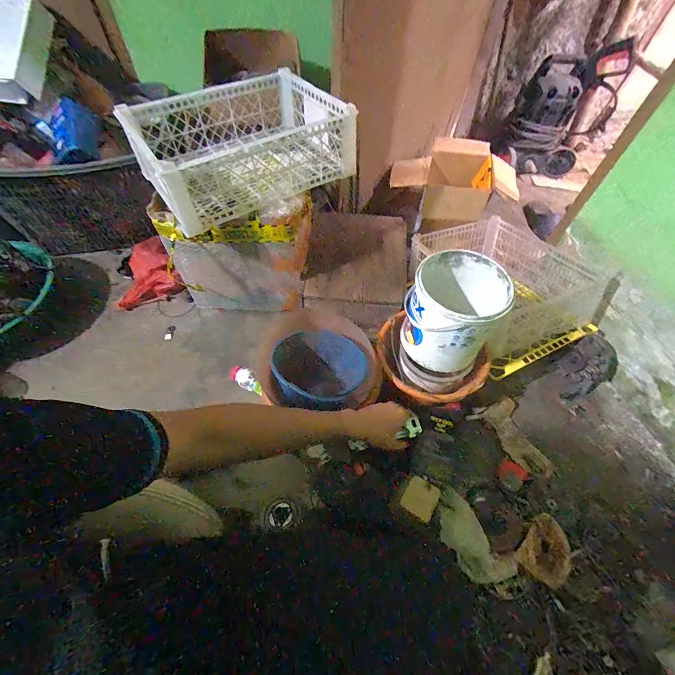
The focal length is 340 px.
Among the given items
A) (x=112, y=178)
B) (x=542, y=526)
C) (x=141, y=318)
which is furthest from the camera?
(x=141, y=318)

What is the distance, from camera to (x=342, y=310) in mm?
979

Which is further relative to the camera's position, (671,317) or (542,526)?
(671,317)

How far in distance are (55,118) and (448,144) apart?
43.55 inches

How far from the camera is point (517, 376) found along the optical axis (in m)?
0.858

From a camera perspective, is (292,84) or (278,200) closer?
(278,200)

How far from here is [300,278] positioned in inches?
36.68

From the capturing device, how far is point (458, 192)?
1.069 m

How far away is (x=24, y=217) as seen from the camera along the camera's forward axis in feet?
2.946

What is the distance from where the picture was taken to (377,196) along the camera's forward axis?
3.553 ft

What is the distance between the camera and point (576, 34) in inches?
49.49

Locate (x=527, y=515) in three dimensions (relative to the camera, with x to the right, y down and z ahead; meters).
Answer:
(0.400, 0.375, 0.719)

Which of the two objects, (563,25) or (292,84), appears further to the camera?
(563,25)

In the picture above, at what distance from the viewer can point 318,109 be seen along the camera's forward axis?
2.615ft

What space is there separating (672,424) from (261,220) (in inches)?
40.85

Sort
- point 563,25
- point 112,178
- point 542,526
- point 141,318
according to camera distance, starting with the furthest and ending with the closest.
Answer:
point 563,25 → point 141,318 → point 112,178 → point 542,526

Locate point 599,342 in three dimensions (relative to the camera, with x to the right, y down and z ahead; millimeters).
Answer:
(633, 12, 826)

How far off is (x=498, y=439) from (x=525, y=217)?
1012 millimetres

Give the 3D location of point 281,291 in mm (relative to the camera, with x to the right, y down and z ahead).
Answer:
(-157, -128, 953)

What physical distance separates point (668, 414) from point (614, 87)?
1409 mm

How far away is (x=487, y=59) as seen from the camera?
128.6 centimetres

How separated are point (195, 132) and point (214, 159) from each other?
26.9 centimetres

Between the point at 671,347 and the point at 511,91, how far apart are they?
1.174m
